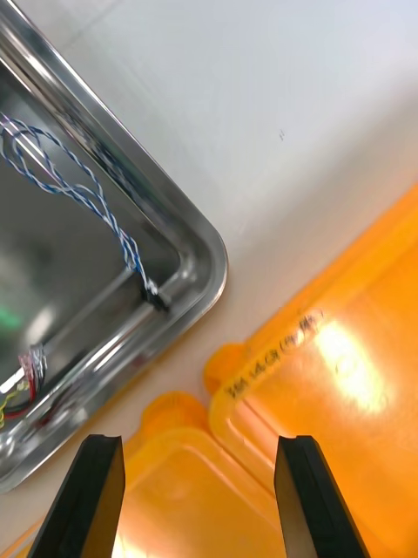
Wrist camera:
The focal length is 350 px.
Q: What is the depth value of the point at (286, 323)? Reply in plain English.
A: The point at (286, 323) lies at roughly 0.221 m from the camera.
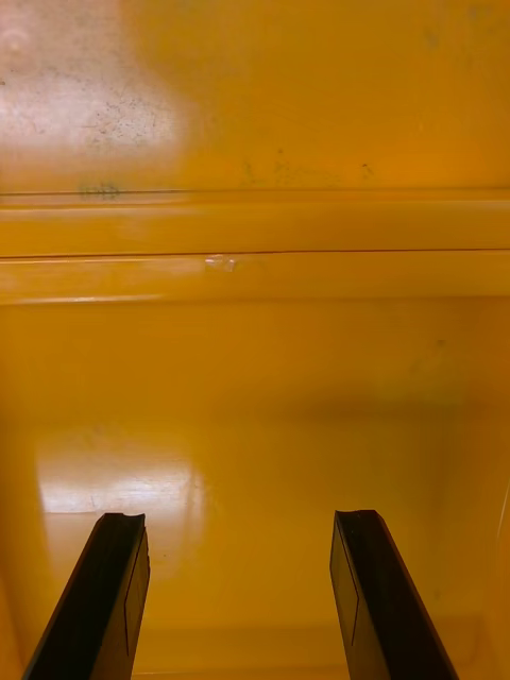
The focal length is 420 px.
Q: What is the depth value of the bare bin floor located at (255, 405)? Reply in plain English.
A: The bare bin floor located at (255, 405) lies at roughly 0.218 m from the camera.
